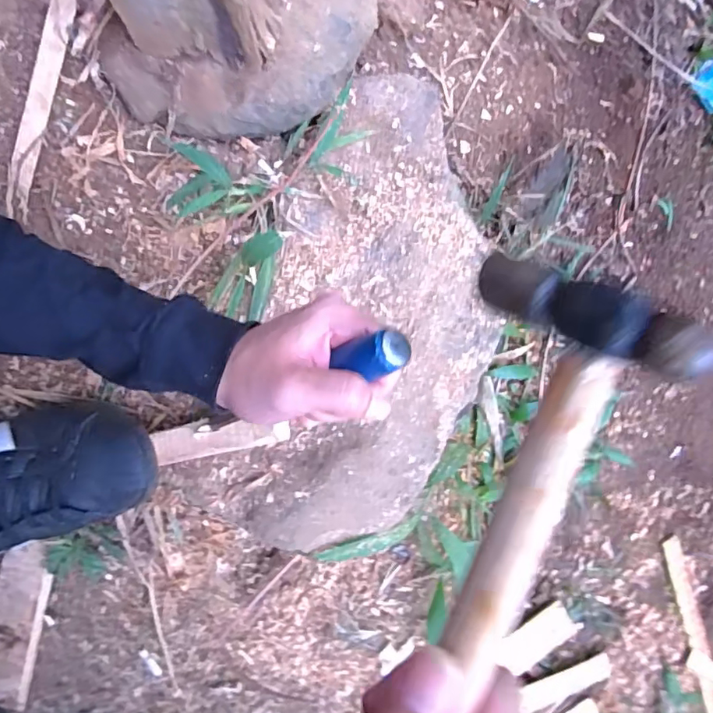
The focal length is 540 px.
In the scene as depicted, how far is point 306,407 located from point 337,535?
27.5cm

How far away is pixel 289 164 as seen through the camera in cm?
48.8

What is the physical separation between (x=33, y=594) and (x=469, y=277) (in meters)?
0.49

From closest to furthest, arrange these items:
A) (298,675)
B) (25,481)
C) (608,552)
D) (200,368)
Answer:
(200,368)
(25,481)
(298,675)
(608,552)

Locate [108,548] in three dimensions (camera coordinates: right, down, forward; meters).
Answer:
(-0.221, 0.171, 0.499)

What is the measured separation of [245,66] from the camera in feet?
1.38

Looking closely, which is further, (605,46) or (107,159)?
(605,46)

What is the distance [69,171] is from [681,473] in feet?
2.67

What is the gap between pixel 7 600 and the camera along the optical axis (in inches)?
20.13

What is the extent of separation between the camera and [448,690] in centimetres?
14.2

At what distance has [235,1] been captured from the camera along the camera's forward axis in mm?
353

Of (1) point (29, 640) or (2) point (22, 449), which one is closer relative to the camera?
(2) point (22, 449)

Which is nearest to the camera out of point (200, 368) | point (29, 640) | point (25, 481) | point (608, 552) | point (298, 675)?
point (200, 368)

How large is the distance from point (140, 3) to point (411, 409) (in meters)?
0.37

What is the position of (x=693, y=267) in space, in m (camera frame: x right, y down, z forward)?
(0.460, -0.122, 0.710)

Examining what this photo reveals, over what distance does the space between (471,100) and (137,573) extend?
587 millimetres

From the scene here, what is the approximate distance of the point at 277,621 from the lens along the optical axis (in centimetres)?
58.6

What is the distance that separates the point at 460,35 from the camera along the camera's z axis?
567 millimetres

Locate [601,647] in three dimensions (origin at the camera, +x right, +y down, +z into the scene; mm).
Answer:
(315, 372, 695)

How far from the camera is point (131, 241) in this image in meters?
0.49

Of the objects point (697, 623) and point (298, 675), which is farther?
point (697, 623)

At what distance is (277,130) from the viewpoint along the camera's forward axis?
0.46 metres
